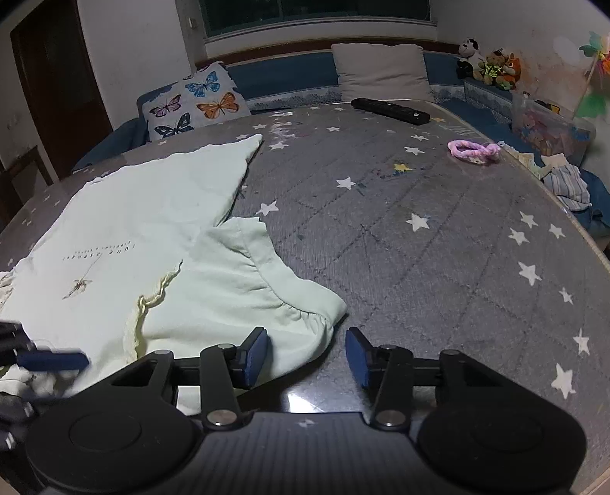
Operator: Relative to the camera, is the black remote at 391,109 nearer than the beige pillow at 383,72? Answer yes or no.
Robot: yes
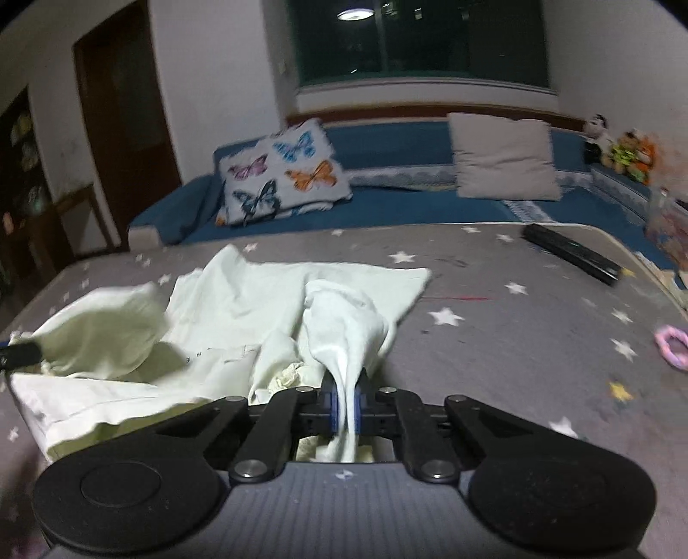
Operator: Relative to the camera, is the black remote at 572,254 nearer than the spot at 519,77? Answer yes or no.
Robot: yes
